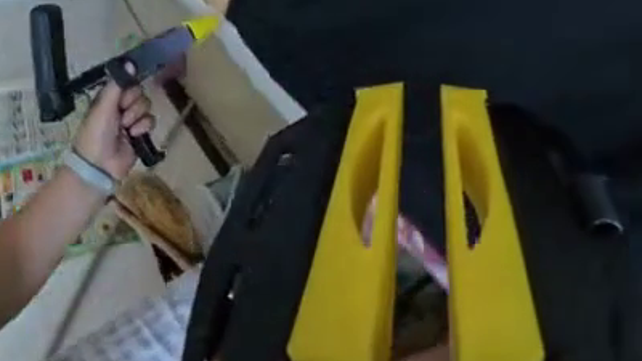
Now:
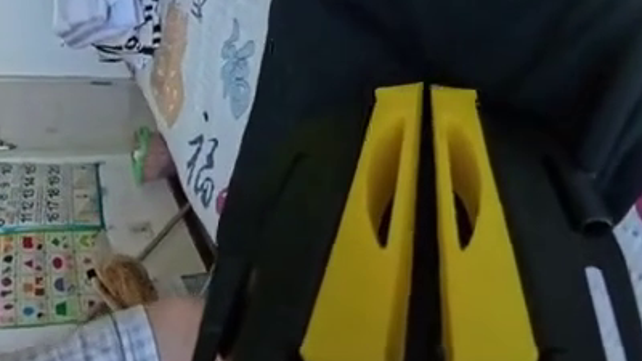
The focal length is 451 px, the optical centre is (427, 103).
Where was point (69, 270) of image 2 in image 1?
[79, 197]
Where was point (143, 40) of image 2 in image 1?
out of view
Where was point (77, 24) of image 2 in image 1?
out of view
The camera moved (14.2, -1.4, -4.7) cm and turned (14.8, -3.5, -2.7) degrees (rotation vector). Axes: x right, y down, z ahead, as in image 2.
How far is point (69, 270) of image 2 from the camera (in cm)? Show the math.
In image 1: (79, 197)
Lens distortion: too large to triangulate
Depth ≈ 122.0 cm
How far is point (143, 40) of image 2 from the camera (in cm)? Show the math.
In image 1: out of view, so can't triangulate
Depth ≈ 58.9 cm
